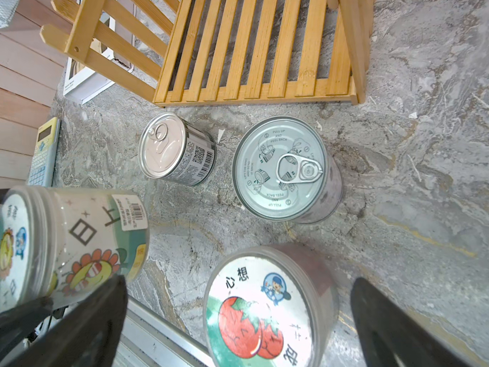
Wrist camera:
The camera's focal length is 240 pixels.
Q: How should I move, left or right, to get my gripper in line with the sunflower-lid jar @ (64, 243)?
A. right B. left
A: B. left
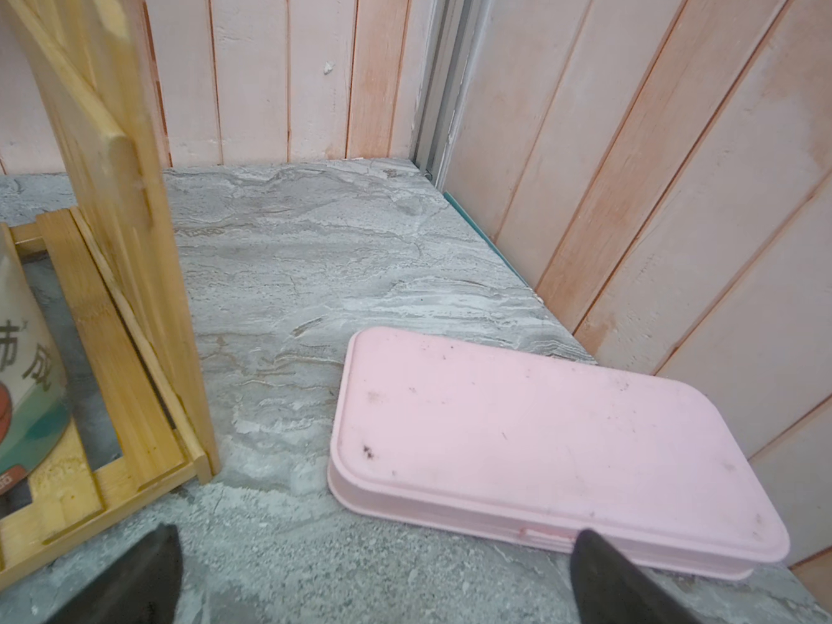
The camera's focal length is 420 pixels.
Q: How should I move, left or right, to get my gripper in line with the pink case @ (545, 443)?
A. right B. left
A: A. right
